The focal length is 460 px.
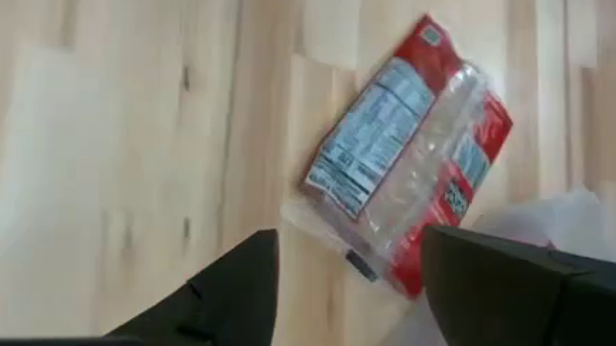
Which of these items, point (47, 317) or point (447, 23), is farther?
point (447, 23)

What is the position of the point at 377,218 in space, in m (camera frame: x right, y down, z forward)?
(0.043, 0.028, 0.285)

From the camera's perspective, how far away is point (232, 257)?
3.49 inches

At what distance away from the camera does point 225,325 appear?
7.0 centimetres

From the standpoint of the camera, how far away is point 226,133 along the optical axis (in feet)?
0.87

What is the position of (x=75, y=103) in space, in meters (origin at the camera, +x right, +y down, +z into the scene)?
(-0.117, -0.035, 0.228)

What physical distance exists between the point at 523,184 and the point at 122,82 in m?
0.30

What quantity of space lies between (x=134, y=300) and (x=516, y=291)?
0.656 feet

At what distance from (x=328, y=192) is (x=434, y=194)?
0.08 m

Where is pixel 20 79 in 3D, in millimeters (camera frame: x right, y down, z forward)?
(-139, -45, 218)

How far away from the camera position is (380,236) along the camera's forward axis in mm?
286

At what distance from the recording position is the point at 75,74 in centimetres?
23.0

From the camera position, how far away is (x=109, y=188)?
0.23 meters

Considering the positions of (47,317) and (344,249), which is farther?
(344,249)

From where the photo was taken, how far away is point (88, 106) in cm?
23.0

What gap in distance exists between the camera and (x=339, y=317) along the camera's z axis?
27.9cm

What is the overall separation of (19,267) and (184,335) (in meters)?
0.18

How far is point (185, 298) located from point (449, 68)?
0.986 ft

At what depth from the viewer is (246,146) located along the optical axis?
26.9cm

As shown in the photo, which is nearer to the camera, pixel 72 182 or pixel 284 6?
pixel 72 182

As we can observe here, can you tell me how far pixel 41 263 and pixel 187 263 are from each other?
67 millimetres
